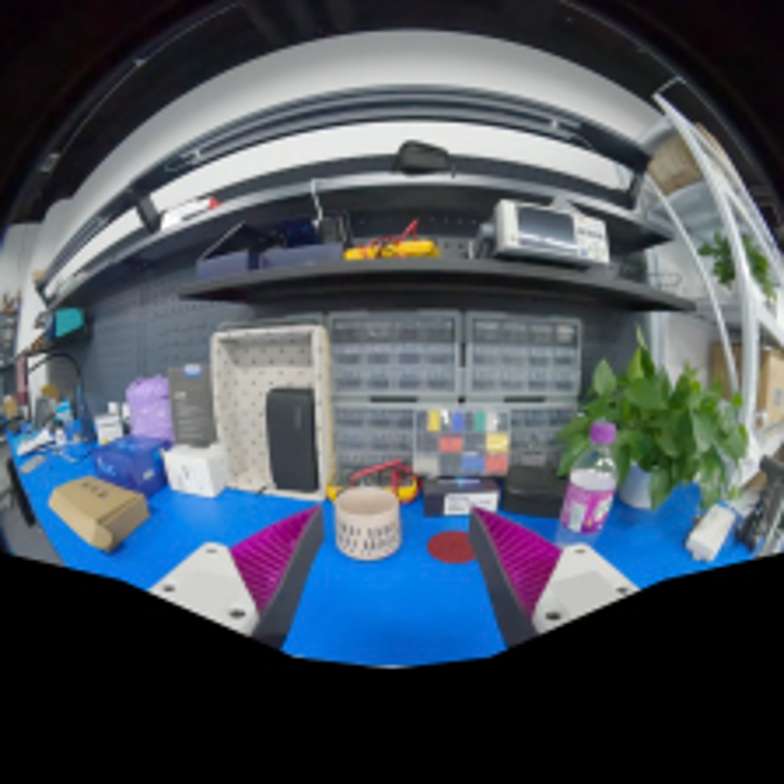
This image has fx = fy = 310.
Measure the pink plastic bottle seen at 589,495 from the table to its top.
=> Its top is 23.4cm up.
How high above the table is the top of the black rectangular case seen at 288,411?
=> Its top is 21.9cm up.
